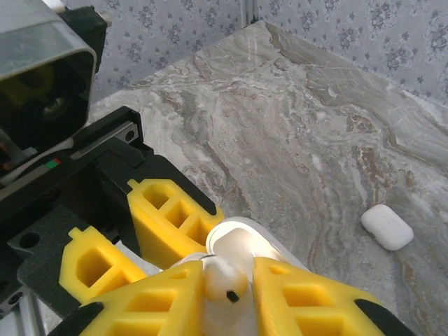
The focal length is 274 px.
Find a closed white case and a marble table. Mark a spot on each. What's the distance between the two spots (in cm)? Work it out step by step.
Closed white case: at (386, 227), depth ≈ 35.2 cm
Marble table: at (294, 119), depth ≈ 51.3 cm
Difference across the image ≈ 18.6 cm
Depth difference = 51.3 − 35.2 = 16.1 cm
Total distance = √(difference across the image² + depth difference²) = √(18.6² + 16.1²) = 24.6 cm
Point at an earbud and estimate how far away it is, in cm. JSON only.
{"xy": [228, 279], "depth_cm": 8.4}
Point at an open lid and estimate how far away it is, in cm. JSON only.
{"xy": [245, 234], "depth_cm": 9.5}
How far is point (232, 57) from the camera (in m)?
0.658
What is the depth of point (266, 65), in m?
0.623
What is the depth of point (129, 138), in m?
0.140
